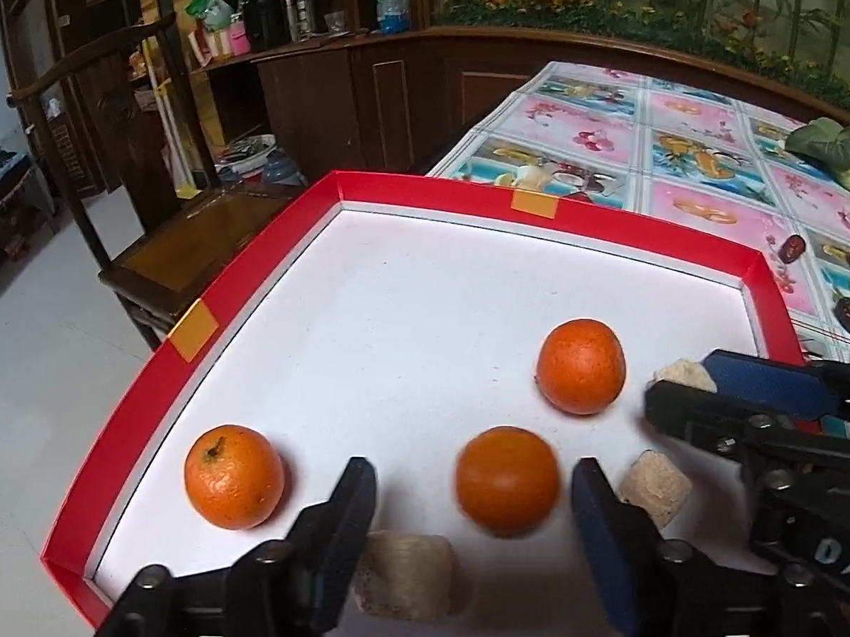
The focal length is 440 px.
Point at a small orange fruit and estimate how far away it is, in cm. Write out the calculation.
Location: (507, 482)
Opposite edges: (455, 481), (559, 481)
Size in pixels = 559 - 455 = 104 px
Actual size ≈ 3.1 cm
Distance = focal length × actual size / size in pixels = 440 × 3.1 / 104 = 13.1 cm
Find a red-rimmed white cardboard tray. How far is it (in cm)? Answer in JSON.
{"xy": [381, 325], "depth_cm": 19.3}
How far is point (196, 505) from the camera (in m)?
0.11
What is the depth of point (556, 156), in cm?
33.9
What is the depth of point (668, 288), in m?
0.22
